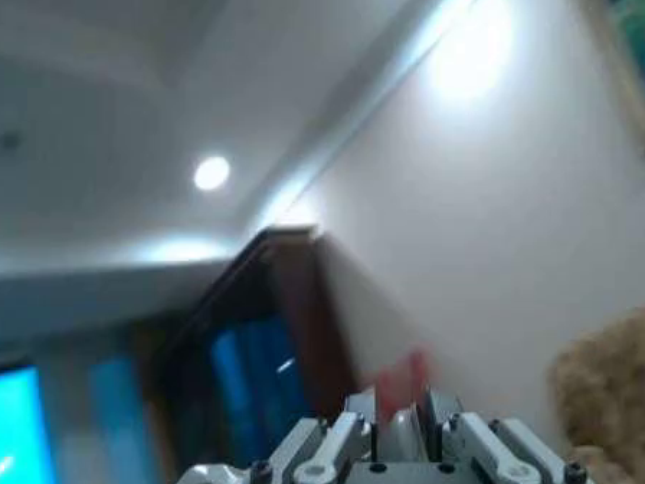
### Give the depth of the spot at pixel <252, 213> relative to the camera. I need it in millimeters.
3515

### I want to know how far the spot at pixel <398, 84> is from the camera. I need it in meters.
2.675

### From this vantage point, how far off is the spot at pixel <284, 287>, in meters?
2.729

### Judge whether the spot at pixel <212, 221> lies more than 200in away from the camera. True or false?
False.

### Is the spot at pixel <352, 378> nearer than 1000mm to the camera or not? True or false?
False.

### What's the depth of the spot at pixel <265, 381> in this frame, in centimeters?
284.0

